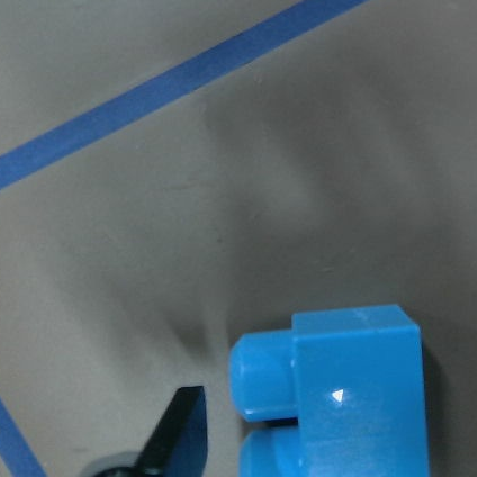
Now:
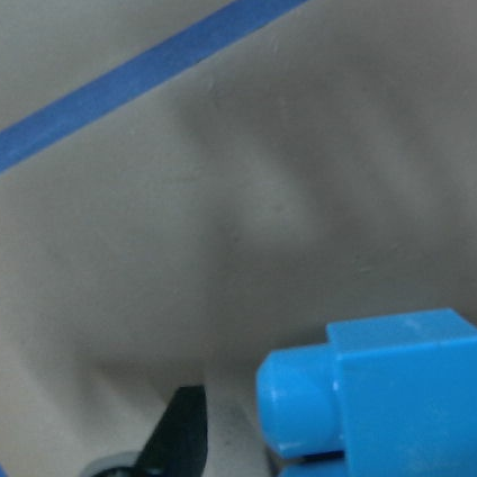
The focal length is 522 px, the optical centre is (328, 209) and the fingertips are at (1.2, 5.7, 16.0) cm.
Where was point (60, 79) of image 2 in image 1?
[100, 89]
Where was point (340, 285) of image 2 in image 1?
[307, 280]
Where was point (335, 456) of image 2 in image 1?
[291, 422]
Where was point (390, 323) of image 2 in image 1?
[345, 314]
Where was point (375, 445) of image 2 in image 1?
[321, 413]
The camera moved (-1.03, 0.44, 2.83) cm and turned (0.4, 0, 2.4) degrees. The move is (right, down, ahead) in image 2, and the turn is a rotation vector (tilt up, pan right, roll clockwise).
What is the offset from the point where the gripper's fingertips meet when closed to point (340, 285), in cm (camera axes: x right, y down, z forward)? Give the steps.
Same point in image 1: (307, 280)
Lens distortion: small
With the camera's turn undone = (307, 280) rotated by (-0.4, 0, -2.4) degrees = (310, 285)
Disparity in x = 310 − 340 = -30 px
Pixels from centre = 310 − 328 = -18 px
Depth = (focal length × move right − pixels from centre × move ahead) ÷ disparity = (522 × (-1.03) − (-18) × 2.83) ÷ (-30) = (-537.66 − (-50.94)) ÷ (-30) = -486.72 ÷ (-30) = 16.2 cm
Right of the camera = (x − centre x) × depth ÷ focal length = (340 − 328) × 16.2 ÷ 522 = 0.4 cm
Down from the camera = (y − centre y) × depth ÷ focal length = (285 − 209) × 16.2 ÷ 522 = 2.4 cm
From the fingertips = (right, down, depth) − fingertips = (0.4, 2.4, 16.2) − (1.2, 5.7, 16.0) = (-0.8, -3.3, 0.2) cm
Is that point where the fingertips would close? no
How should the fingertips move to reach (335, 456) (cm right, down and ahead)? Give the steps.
Same point in image 1: (291, 422)
Lens distortion: small
With the camera's turn undone = (291, 422) rotated by (-0.4, 0, -2.4) degrees = (300, 428)
Disparity in x = 300 − 335 = -35 px
Pixels from centre = 300 − 328 = -28 px
Depth = (focal length × move right − pixels from centre × move ahead) ÷ disparity = (522 × (-1.03) − (-28) × 2.83) ÷ (-35) = (-537.66 − (-79.24)) ÷ (-35) = -458.42 ÷ (-35) = 13.1 cm
Right of the camera = (x − centre x) × depth ÷ focal length = (335 − 328) × 13.1 ÷ 522 = 0.2 cm
Down from the camera = (y − centre y) × depth ÷ focal length = (456 − 209) × 13.1 ÷ 522 = 6.2 cm
From the fingertips = (right, down, depth) − fingertips = (0.2, 6.2, 13.1) − (1.2, 5.7, 16.0) = (-1.0, 0.5, -2.9) cm
Is that point where the fingertips would close? maybe
